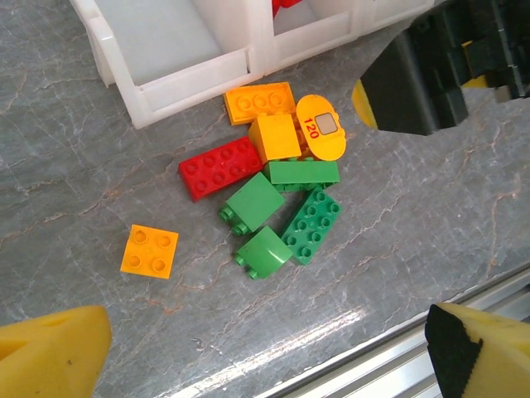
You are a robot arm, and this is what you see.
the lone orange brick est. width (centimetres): 3
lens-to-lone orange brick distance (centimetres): 22
